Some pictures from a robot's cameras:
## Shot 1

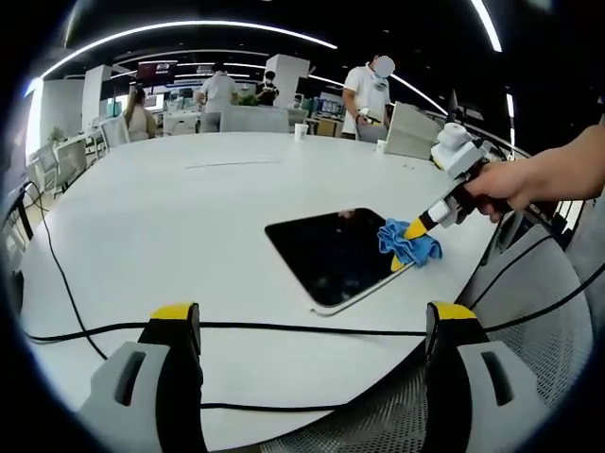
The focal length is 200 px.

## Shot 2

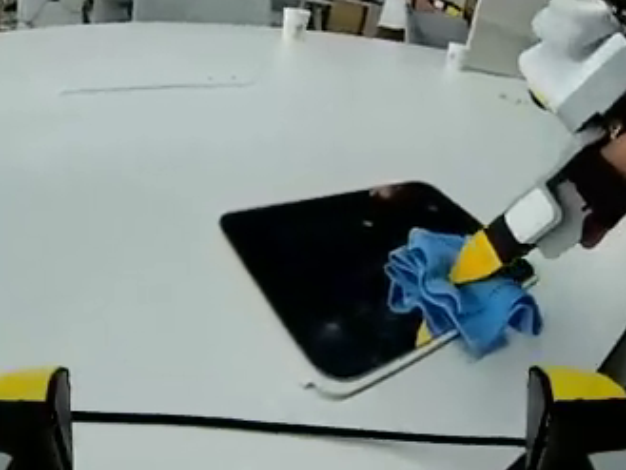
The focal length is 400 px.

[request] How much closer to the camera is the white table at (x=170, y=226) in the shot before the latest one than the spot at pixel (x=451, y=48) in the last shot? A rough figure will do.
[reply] 928 mm
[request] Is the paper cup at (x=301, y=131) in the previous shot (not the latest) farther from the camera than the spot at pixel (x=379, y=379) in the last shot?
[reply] yes
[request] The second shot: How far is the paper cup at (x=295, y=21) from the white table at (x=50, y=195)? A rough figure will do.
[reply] 914 mm
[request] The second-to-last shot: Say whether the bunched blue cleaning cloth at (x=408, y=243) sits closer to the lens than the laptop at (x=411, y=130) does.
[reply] yes
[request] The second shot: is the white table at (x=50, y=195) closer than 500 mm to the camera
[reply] yes
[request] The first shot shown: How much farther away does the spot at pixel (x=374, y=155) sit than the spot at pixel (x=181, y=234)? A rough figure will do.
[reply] 802 mm
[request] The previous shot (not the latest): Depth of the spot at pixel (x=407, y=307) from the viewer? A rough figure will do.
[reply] 223 mm
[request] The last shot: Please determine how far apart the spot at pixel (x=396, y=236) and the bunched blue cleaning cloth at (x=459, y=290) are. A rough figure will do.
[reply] 88 mm
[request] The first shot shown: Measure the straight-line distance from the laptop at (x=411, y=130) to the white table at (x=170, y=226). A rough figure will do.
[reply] 1593 mm
